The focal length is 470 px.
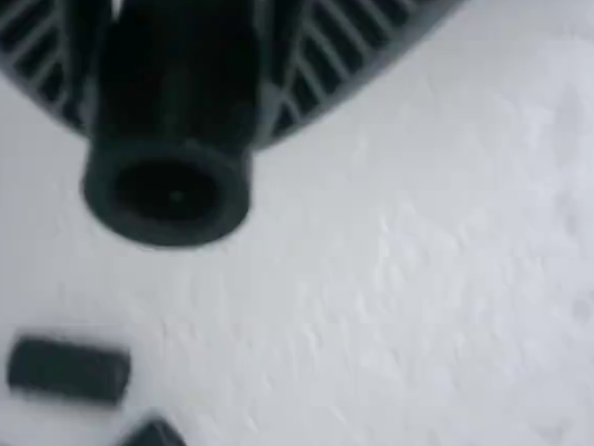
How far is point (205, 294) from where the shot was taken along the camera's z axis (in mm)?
299

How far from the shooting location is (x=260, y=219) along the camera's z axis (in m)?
0.302

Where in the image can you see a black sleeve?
(167, 172)

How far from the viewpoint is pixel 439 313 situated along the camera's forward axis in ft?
1.006

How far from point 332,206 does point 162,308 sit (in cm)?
12.7

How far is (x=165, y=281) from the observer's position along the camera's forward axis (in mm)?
298

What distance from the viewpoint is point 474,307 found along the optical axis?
0.308m

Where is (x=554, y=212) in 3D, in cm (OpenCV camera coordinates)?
(16.5, -0.7, 31.1)

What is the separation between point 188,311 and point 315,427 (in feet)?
0.357

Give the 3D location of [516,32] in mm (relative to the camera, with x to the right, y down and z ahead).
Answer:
(142, -123, 311)

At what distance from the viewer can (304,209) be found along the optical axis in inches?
11.95

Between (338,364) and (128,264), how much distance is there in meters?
0.148

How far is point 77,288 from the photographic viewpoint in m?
0.294

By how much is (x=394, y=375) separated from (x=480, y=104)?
18.3 cm

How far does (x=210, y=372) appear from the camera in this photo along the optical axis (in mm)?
299
